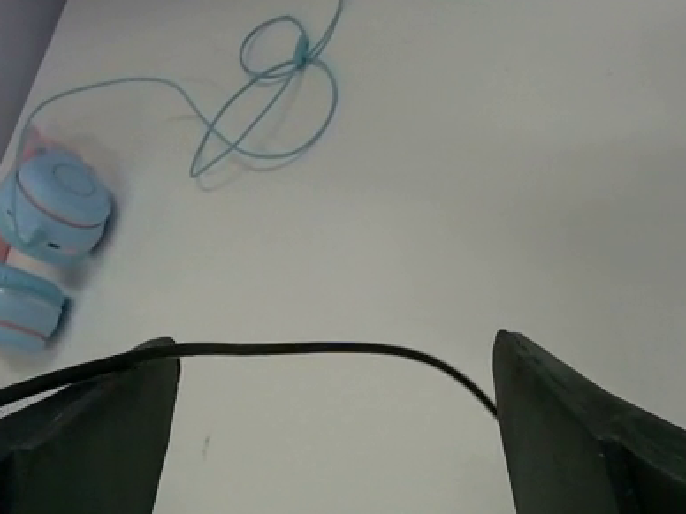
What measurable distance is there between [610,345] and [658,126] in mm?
94

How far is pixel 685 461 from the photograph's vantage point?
0.078 metres

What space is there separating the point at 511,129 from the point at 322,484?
19.4 centimetres

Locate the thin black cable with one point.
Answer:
(301, 350)

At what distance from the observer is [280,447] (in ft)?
1.192

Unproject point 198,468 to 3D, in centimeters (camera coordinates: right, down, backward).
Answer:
(-8.1, 12.0, -39.6)

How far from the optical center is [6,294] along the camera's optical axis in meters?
0.485

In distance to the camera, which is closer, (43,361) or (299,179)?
(299,179)

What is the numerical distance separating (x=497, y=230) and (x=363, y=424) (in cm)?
11.2

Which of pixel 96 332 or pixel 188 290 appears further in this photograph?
pixel 96 332

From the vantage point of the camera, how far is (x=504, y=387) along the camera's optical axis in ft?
0.444

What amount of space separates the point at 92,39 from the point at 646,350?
1.902 feet

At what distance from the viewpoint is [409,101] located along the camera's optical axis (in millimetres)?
380

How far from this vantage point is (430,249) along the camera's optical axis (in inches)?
13.44

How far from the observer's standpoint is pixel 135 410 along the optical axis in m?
0.120

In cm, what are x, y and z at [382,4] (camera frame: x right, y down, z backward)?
(2.4, -15.1, -41.8)

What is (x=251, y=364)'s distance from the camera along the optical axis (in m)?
0.394

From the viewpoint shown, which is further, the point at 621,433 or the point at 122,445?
the point at 122,445
